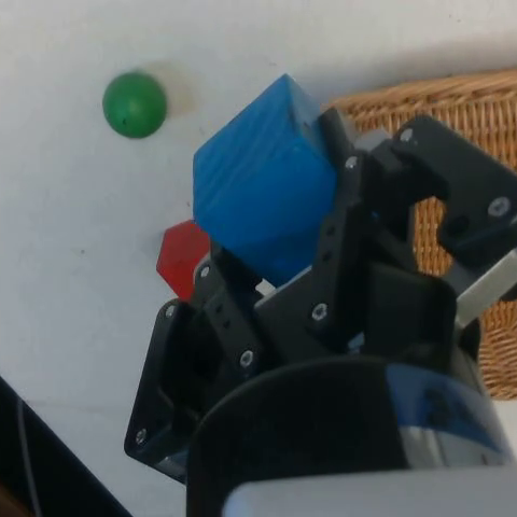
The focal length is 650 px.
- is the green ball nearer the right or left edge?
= left
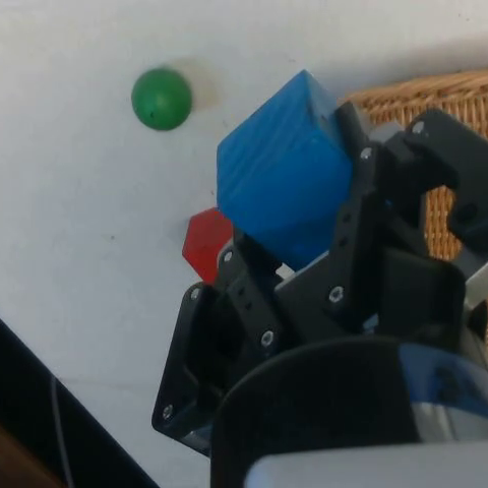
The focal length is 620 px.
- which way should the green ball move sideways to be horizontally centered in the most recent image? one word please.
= right
